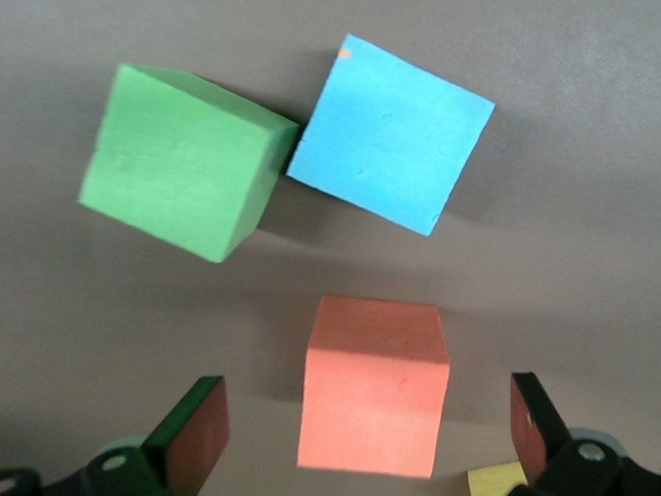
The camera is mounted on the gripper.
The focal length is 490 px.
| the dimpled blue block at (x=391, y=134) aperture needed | 0.060 m |
